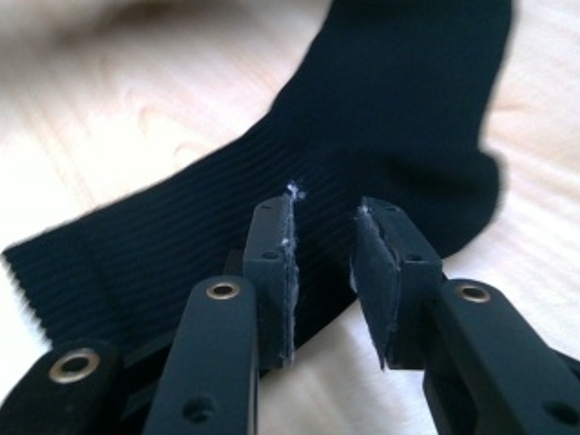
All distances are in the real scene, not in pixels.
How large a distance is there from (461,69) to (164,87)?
0.453 ft

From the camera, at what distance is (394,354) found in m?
0.076

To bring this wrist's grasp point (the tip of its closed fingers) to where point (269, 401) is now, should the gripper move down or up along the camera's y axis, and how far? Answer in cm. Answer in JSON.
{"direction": "down", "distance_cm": 4.5}

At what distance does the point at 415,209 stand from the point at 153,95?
12.7cm

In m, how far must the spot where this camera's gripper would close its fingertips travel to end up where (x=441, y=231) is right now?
0.039

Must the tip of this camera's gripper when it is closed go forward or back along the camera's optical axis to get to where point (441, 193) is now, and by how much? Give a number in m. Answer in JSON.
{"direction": "forward", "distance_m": 0.021}

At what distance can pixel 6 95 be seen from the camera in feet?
0.597

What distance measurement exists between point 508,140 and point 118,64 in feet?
0.595

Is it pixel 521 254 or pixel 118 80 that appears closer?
pixel 521 254

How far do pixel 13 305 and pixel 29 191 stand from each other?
0.157 ft

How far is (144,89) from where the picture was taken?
0.182m

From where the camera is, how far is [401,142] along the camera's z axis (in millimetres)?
152

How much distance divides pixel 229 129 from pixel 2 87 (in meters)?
0.113

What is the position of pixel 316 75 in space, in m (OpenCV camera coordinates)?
(0.012, -0.066, 0.181)

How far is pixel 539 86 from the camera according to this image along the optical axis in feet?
0.582

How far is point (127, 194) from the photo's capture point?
0.484ft

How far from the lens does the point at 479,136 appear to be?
0.529 ft

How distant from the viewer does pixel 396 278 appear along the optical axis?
7.3cm

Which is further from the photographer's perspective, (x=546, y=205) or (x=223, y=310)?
(x=546, y=205)

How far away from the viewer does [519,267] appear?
0.426ft

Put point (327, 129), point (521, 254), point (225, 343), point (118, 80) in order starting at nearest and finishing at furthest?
point (225, 343) → point (521, 254) → point (327, 129) → point (118, 80)

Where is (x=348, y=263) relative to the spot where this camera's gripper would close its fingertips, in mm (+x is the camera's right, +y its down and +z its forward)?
(7, 6, -3)

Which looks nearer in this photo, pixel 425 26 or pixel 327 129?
pixel 327 129

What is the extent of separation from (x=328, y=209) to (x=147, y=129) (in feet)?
0.300

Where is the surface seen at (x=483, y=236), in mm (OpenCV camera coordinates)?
(65, 6, 131)

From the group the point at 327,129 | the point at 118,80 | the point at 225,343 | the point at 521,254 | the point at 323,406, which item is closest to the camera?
the point at 225,343

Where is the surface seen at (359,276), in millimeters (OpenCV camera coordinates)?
(17, 14, 96)
